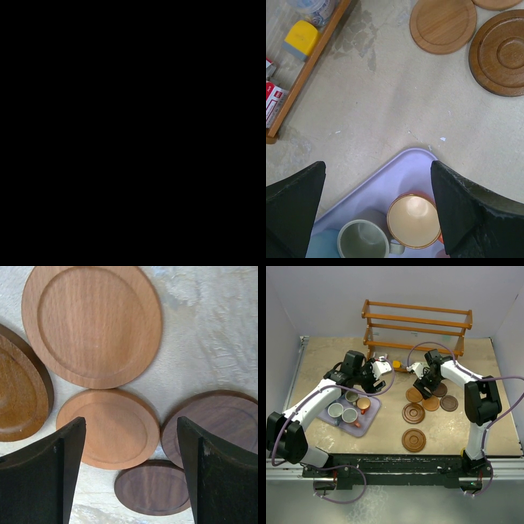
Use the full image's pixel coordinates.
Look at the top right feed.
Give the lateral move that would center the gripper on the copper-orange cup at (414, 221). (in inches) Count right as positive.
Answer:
1.6
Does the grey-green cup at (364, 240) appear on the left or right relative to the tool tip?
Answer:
left
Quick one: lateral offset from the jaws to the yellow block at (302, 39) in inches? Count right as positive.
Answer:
-4.7
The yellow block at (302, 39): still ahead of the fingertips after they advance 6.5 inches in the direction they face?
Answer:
Yes.
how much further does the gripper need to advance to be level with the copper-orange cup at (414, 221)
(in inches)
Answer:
0.6
